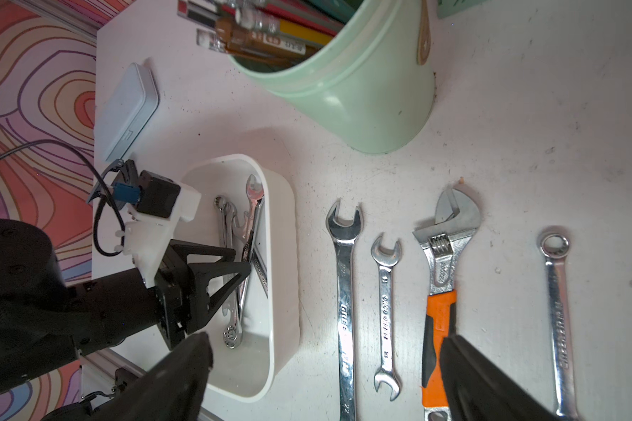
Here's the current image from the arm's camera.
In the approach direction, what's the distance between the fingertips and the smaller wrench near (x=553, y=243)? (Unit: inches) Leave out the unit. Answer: 3.8
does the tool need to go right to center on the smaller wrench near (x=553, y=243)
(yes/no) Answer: yes
